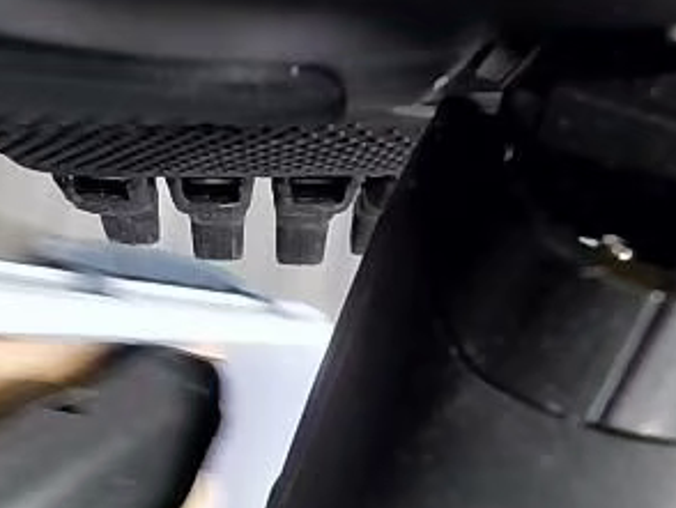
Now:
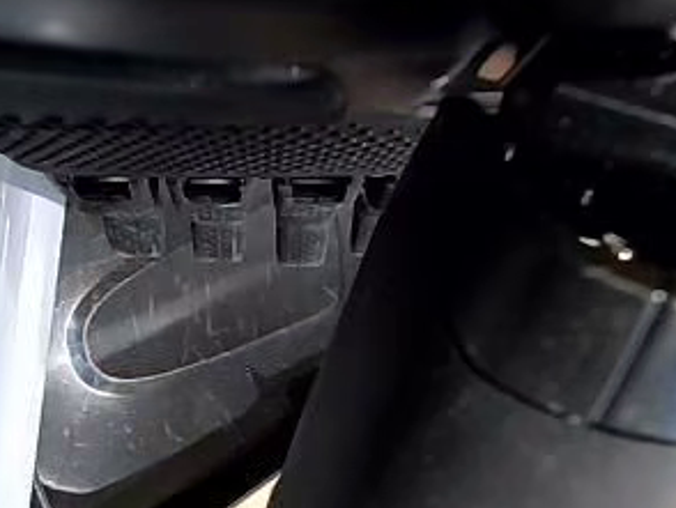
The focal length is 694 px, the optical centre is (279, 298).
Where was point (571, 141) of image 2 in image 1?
on the gripper
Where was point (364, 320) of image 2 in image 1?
on the gripper
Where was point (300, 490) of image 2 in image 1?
on the gripper
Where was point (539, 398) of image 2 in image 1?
on the gripper
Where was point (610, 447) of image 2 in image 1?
on the gripper
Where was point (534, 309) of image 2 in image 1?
on the gripper
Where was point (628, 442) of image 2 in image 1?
on the gripper
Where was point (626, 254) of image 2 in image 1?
on the gripper
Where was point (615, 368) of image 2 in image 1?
on the gripper
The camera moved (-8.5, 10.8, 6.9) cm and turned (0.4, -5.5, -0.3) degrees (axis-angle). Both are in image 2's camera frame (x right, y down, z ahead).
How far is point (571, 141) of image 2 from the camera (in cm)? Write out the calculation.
Match in image 1: it moves with the camera, so can't triangulate
Depth ≈ 6.2 cm
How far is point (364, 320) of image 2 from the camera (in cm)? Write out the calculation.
Match in image 1: it moves with the camera, so can't triangulate
Depth ≈ 7.3 cm
